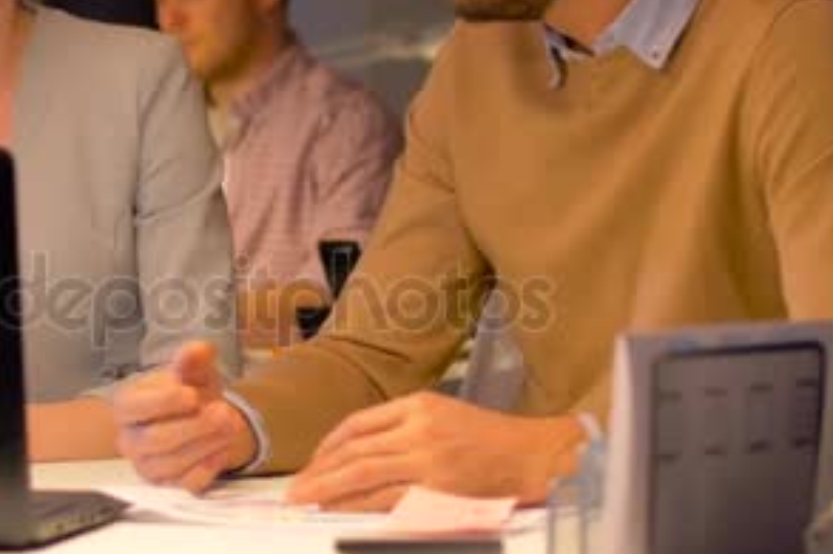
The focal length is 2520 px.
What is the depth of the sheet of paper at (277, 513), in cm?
204.3
